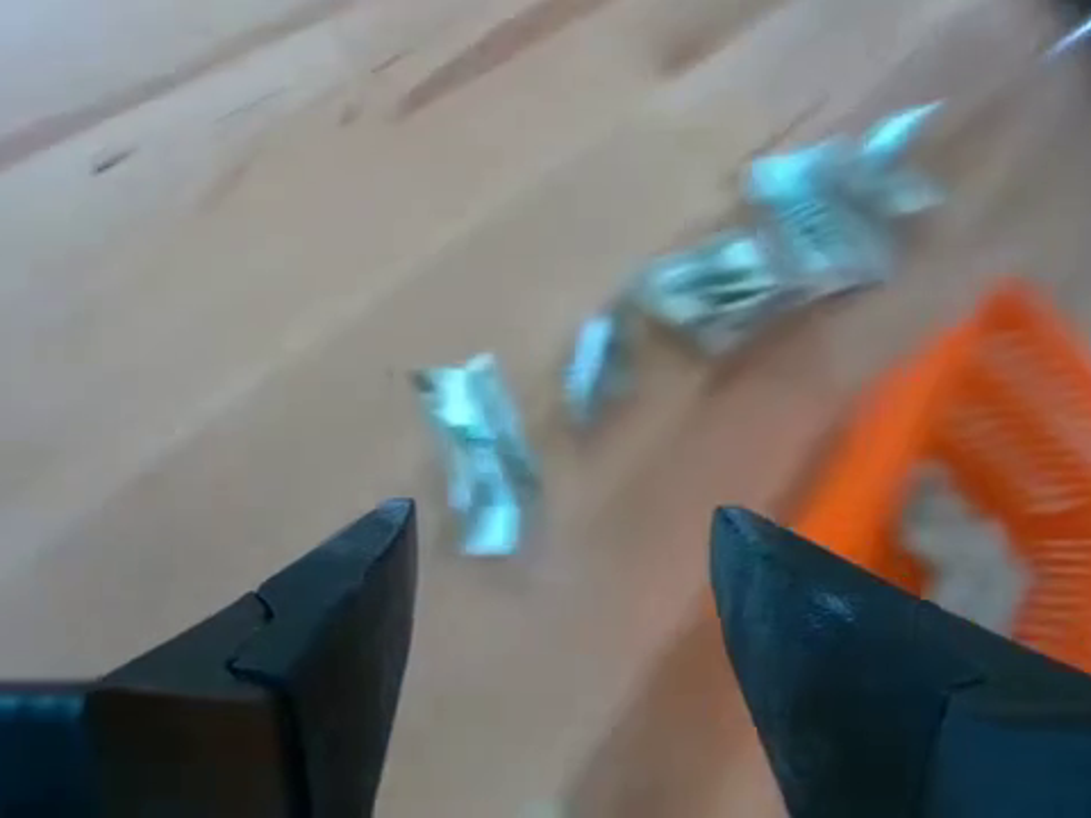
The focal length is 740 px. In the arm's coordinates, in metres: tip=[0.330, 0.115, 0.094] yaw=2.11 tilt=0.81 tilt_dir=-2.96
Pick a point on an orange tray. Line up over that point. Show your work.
Orange tray: pixel (1005, 407)
Where the gripper would land: (416, 623)
Gap right in the picture ≈ 0.208 m
Gap up in the picture ≈ 0.081 m
Picture right, in the arm's axes = (cos(yaw), sin(yaw)) = (cos(2.11), sin(2.11)) = (-0.513, 0.858)
Picture up, in the arm's axes = (-sin(yaw), cos(yaw)) = (-0.858, -0.513)
Move = gap right × picture right + gap up × picture up = 0.208 × (-0.513, 0.858) + 0.081 × (-0.858, -0.513) = (-0.176, 0.137) m
Target = tip + move = (0.330, 0.115) + (-0.176, 0.137) = (0.154, 0.252) m
Distance to move = √((-0.176)² + 0.137²) = 0.223 m
Lined up before moving (within 0.02 m)? 0.223 ≥ 0.02, so no
